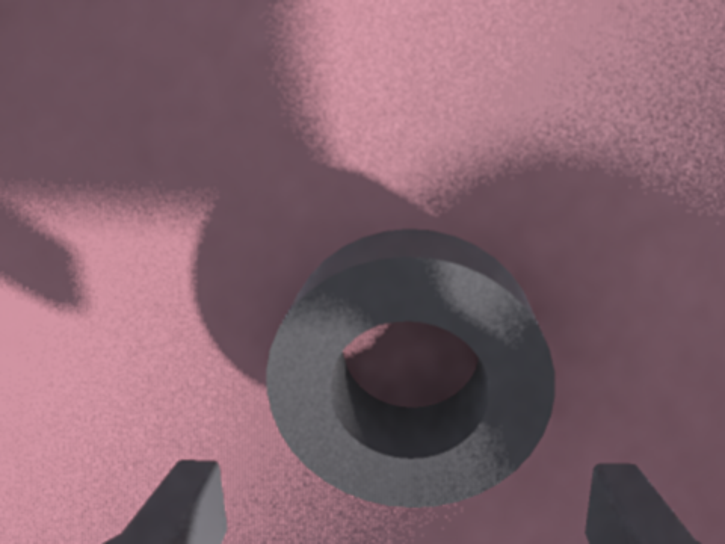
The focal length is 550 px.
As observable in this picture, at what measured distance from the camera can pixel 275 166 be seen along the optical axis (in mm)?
116

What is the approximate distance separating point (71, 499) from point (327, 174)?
115 millimetres

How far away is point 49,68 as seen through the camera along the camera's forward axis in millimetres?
114

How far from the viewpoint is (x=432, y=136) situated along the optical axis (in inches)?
4.35

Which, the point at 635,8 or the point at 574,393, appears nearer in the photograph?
the point at 635,8

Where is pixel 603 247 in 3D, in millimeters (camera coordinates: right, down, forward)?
(52, -5, 115)

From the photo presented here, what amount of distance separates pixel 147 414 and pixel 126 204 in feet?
0.178

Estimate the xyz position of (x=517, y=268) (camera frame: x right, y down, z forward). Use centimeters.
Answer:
(3.4, -0.1, 11.8)

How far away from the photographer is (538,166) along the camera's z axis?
110 mm

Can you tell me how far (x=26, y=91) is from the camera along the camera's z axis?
0.382 ft

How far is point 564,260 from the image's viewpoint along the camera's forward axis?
11.6cm

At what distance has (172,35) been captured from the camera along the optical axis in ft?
0.359

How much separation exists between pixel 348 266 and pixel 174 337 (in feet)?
0.178

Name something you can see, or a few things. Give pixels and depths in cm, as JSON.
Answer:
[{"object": "tray", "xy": [328, 126], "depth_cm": 11.2}]

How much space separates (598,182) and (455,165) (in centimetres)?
3.0

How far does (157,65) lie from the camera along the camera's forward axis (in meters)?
0.112
